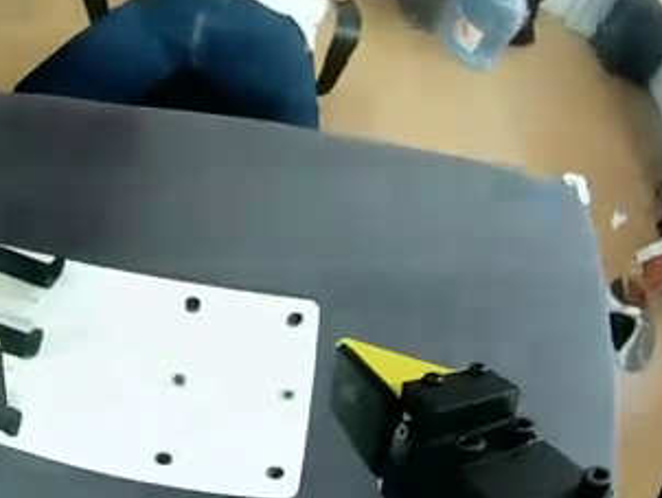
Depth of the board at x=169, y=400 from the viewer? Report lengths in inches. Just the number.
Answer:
12.2
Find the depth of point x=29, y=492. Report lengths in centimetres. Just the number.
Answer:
25.1
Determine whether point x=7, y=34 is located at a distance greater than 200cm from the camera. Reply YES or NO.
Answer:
NO
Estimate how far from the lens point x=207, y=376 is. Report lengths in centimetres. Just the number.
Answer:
32.7
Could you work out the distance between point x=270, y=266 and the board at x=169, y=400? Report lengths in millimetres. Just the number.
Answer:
137
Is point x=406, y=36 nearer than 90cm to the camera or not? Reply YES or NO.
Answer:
NO
